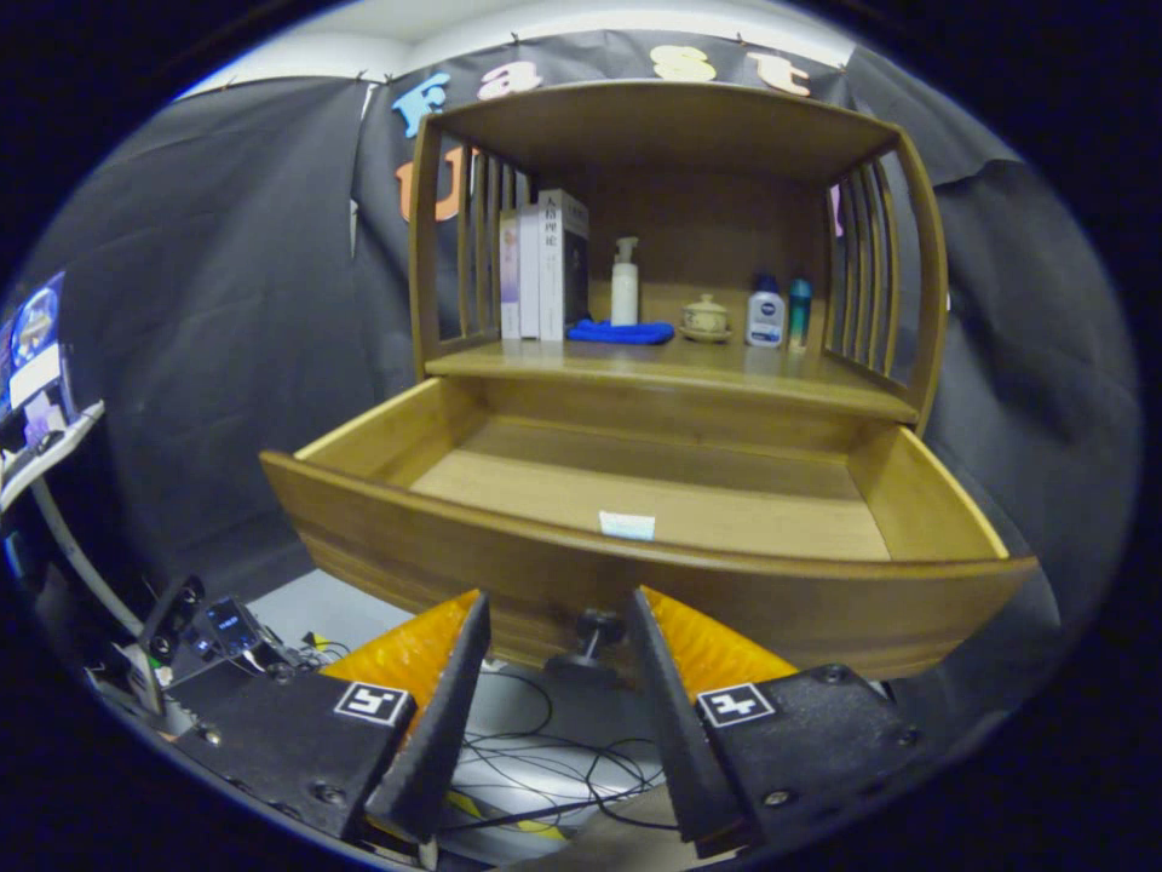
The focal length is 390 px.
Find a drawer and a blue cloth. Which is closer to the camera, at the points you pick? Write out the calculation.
Drawer: at (824, 543), depth ≈ 28.5 cm
Blue cloth: at (646, 334), depth ≈ 54.4 cm
Compare the depths: 28.5 < 54.4
Closer to the camera: drawer
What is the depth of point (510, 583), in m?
0.172
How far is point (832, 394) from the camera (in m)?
0.307
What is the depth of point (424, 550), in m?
0.185
